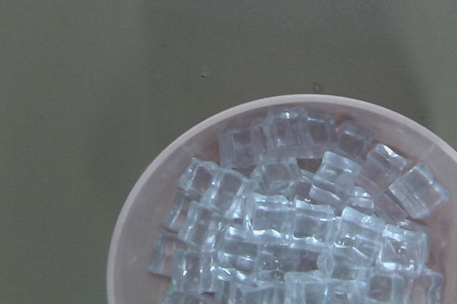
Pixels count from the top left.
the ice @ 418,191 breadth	0.9 in
